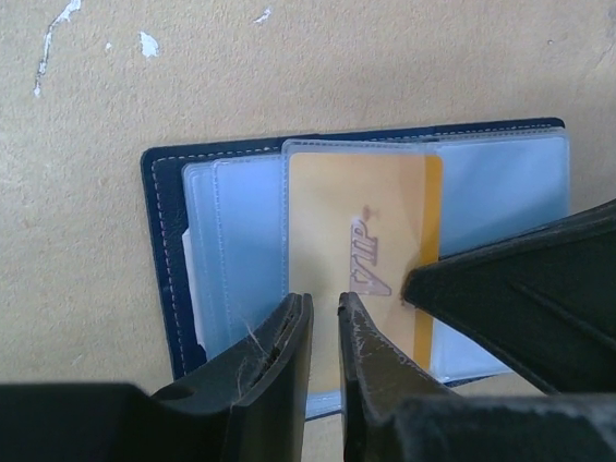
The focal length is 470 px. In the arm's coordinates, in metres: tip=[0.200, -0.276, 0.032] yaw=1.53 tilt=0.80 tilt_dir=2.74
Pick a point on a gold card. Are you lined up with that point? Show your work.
Gold card: at (365, 195)
Where the gripper would land if lowered vertically: (306, 288)
Offset right in the image ≈ 0.021 m
Offset up in the image ≈ 0.033 m
Image right, in the arm's axes = (cos(yaw), sin(yaw)) = (cos(1.53), sin(1.53)) = (0.041, 0.999)
Image up, in the arm's axes = (-sin(yaw), cos(yaw)) = (-0.999, 0.041)
Move = offset right × image right + offset up × image up = 0.021 × (0.041, 0.999) + 0.033 × (-0.999, 0.041) = (-0.032, 0.022) m
New position = tip + move = (0.200, -0.276) + (-0.032, 0.022) = (0.168, -0.254) m
Distance to move = √((-0.032)² + 0.022²) = 0.039 m
Lined up (within 0.02 m)? 0.039 ≥ 0.02, so no
